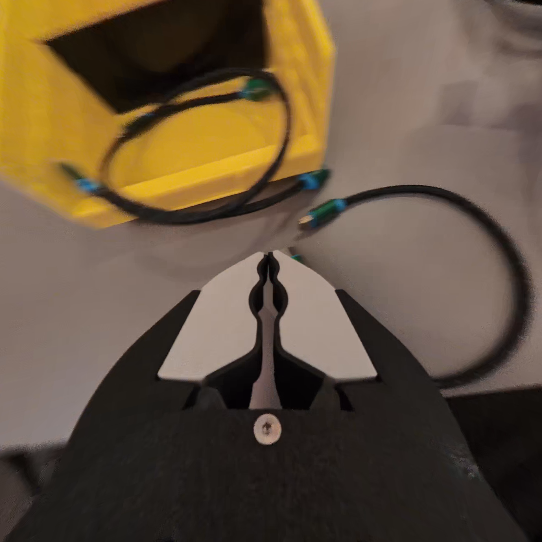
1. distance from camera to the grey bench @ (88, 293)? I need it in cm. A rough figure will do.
about 22 centimeters
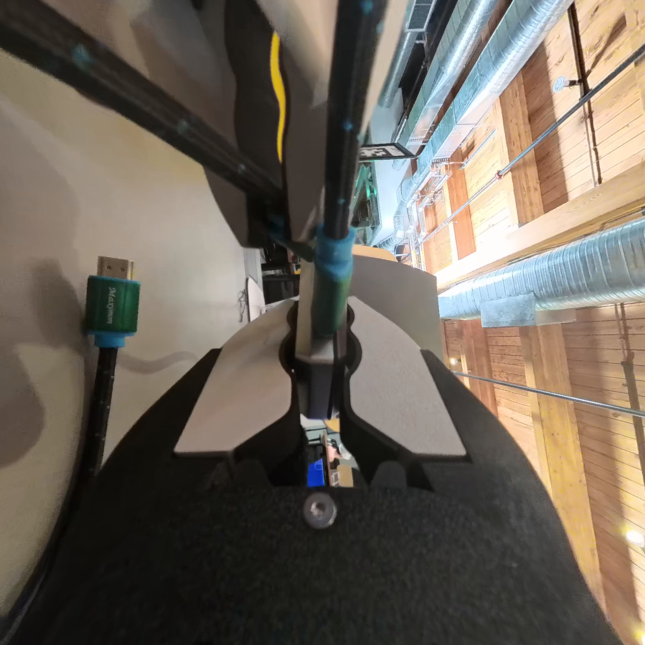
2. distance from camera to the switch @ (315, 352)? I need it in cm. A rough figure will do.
about 9 centimeters
